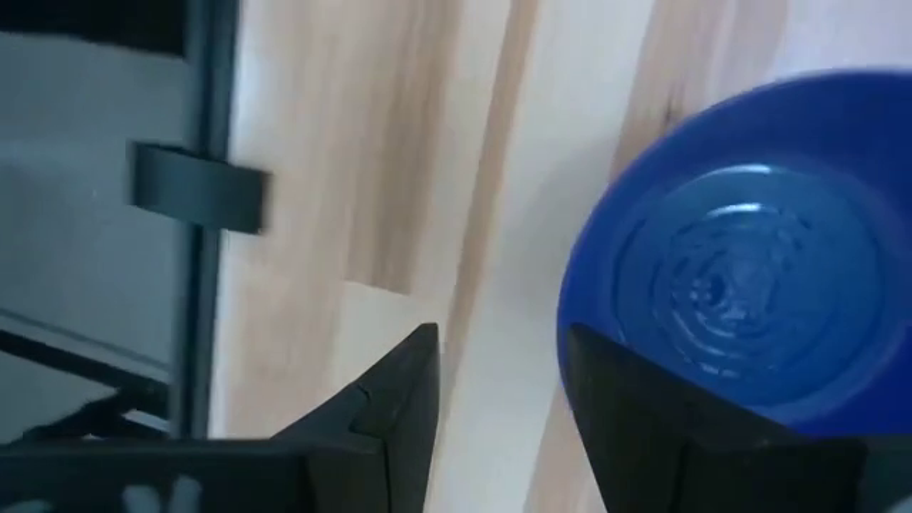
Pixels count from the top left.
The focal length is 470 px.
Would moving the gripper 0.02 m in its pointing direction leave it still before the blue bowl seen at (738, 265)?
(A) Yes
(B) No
(A) Yes

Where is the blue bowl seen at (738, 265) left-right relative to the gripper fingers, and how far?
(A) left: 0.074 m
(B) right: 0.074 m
(B) right: 0.074 m

